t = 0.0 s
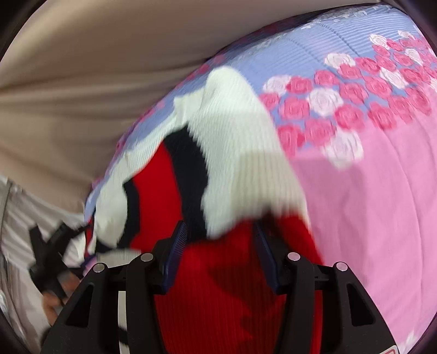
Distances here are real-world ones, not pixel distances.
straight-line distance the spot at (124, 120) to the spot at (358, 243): 61.3cm
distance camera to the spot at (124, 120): 46.7cm
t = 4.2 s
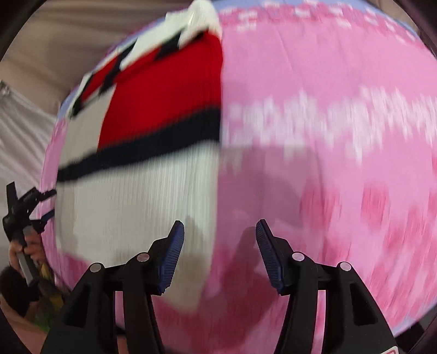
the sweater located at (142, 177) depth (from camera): 17.2cm
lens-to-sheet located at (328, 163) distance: 12.3cm
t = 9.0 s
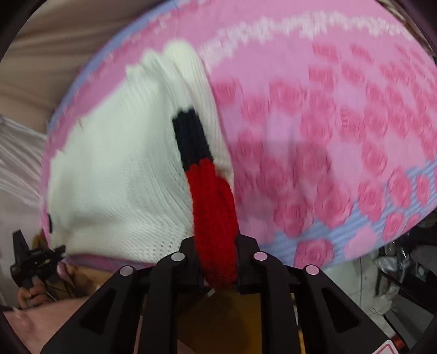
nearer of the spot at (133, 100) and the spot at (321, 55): the spot at (321, 55)
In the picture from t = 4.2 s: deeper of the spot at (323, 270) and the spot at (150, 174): the spot at (150, 174)
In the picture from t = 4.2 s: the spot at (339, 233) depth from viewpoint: 10.9cm
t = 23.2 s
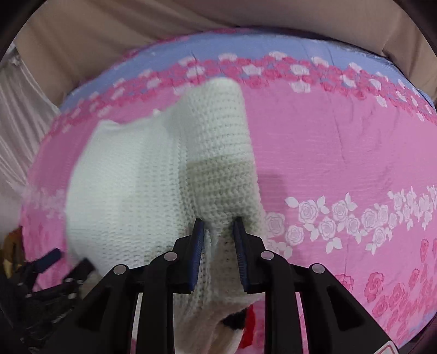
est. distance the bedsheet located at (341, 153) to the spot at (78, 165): 32.7cm
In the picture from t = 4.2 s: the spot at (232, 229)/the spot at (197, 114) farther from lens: the spot at (197, 114)
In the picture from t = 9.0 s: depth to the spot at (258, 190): 14.1cm
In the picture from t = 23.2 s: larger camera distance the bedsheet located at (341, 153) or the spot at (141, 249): the bedsheet located at (341, 153)
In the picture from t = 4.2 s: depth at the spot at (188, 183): 15.4cm
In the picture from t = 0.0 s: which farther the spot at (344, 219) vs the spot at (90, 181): the spot at (90, 181)
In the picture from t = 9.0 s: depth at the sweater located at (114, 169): 17.8cm
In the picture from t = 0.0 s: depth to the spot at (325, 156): 11.4cm
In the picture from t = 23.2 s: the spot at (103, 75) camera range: 39.6cm
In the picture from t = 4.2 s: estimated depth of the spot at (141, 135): 18.2cm
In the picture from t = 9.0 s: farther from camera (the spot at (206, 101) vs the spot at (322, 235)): the spot at (206, 101)
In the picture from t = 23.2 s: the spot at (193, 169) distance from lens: 11.8cm
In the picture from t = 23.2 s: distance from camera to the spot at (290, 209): 15.8cm
